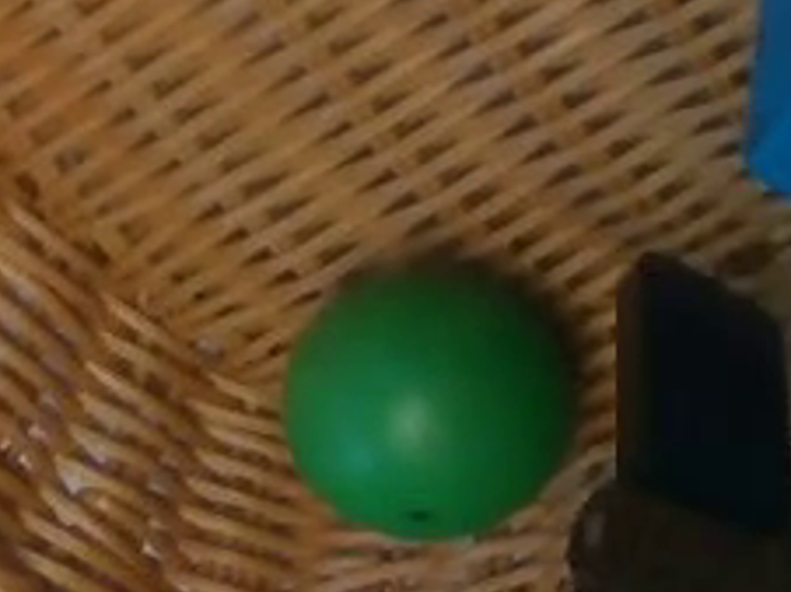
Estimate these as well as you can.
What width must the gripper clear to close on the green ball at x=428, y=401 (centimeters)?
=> 4.5
